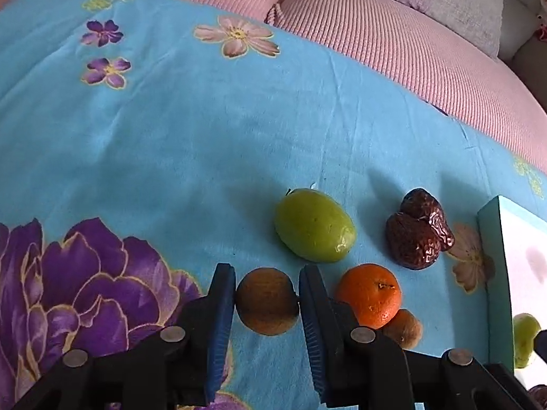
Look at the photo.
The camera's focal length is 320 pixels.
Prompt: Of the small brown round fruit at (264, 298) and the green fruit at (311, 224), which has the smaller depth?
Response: The small brown round fruit

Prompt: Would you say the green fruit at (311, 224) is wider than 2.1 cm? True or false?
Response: True

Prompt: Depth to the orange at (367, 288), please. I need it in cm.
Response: 16.2 cm

